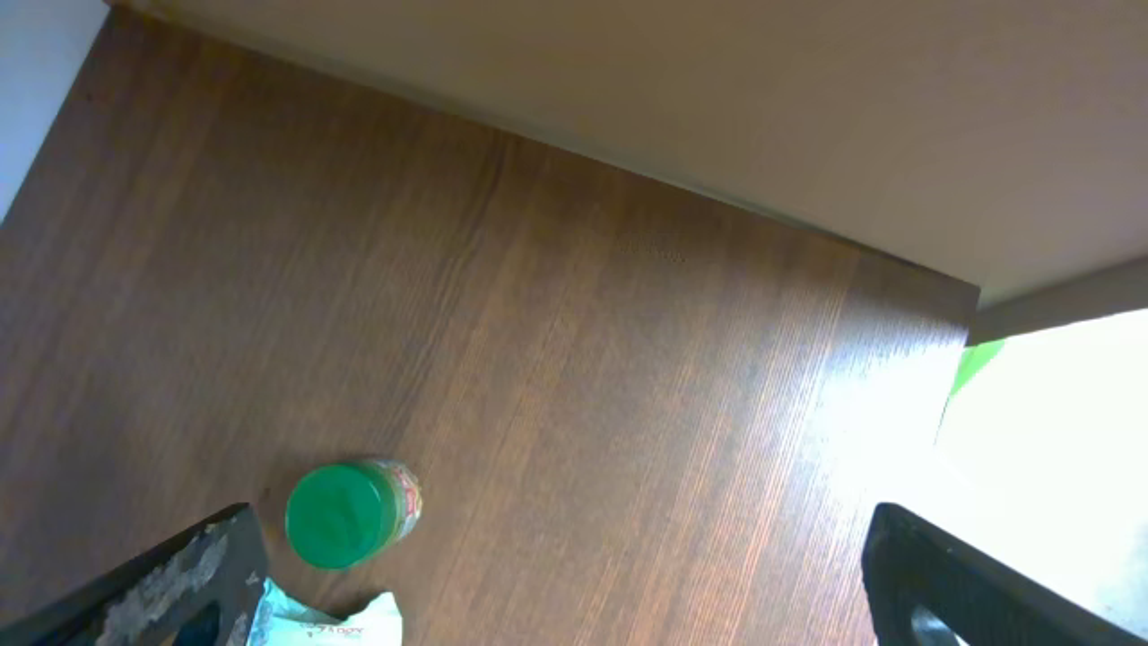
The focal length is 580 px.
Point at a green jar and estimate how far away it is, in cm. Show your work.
Pixel: (356, 499)
Opposite edges: (353, 462), (353, 566)
Apparent size = 566 - 462 = 104 px
True size ≈ 6.5 cm
Distance = focal length × true size / apparent size = 580 × 6.5 / 104 = 36.2 cm
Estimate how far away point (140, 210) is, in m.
0.510
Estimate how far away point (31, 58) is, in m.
0.499
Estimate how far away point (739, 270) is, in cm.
46.5
